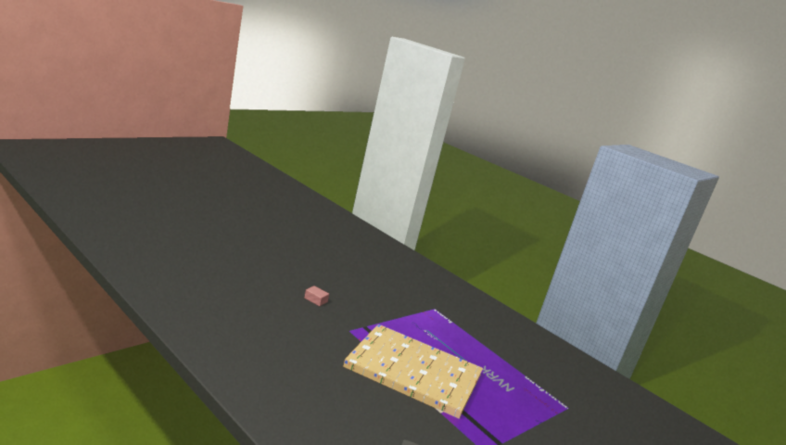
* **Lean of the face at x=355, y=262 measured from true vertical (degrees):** 90
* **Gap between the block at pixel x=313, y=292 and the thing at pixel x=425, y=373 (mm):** 127
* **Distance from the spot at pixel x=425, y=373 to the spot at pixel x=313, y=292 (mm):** 296
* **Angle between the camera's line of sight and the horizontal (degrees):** 21
